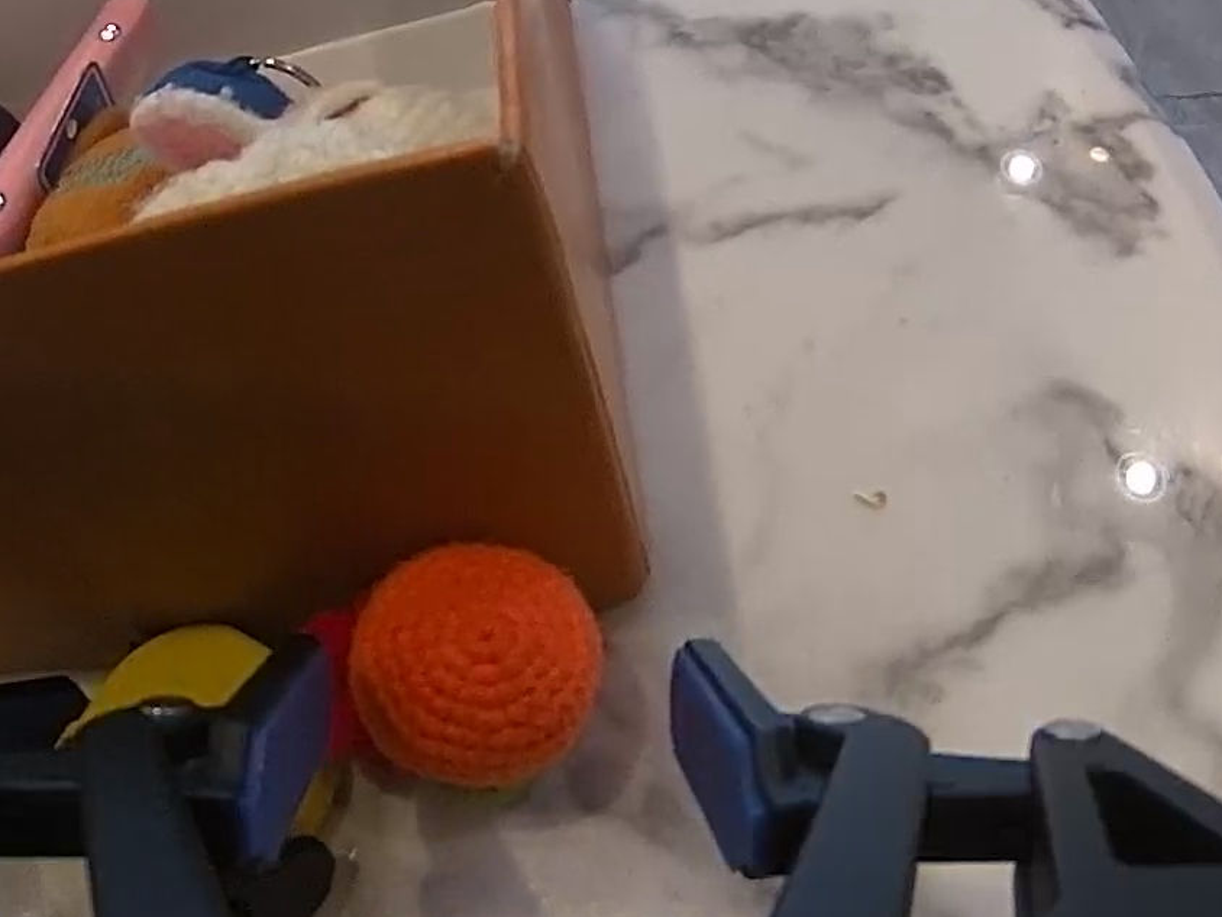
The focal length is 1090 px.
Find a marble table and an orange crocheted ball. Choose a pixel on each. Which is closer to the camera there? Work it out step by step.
Marble table: at (957, 241), depth ≈ 24.2 cm
Orange crocheted ball: at (482, 661), depth ≈ 15.9 cm
Compare the depths: 15.9 < 24.2
Closer: orange crocheted ball
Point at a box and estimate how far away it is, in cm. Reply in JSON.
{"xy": [60, 429], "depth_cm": 15.5}
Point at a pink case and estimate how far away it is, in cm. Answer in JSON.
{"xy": [45, 125], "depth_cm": 25.4}
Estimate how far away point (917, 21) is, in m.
0.29
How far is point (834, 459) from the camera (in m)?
0.22
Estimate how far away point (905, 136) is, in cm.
26.4
